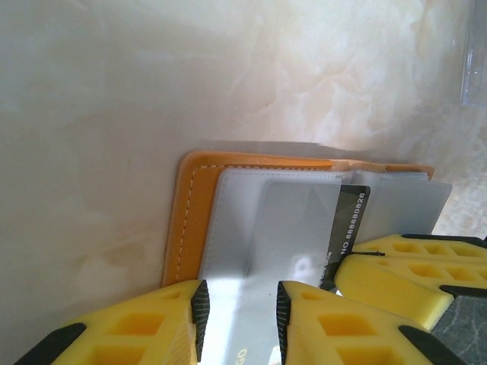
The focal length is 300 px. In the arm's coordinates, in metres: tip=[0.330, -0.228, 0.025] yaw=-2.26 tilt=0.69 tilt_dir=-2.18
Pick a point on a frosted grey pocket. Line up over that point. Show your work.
Frosted grey pocket: at (236, 220)
Spot straight below the gripper: (228, 282)
Error right in the image: about 0.003 m
Error up in the image: about 0.023 m
Image right, in the arm's axes = (cos(yaw), sin(yaw)) = (cos(-2.26), sin(-2.26)) = (-0.636, -0.772)
Image up, in the arm's axes = (-sin(yaw), cos(yaw)) = (0.772, -0.636)
Move = error right * image right + error up * image up = 0.003 * (-0.636, -0.772) + 0.023 * (0.772, -0.636) = (0.016, -0.017) m
Target = tip + move = (0.330, -0.228) + (0.016, -0.017) = (0.346, -0.245) m
Length of the move = sqrt(0.016^2 + (-0.017)^2) = 0.023 m
Already lined up (within 0.02 m)? 0.023 >= 0.02, so no
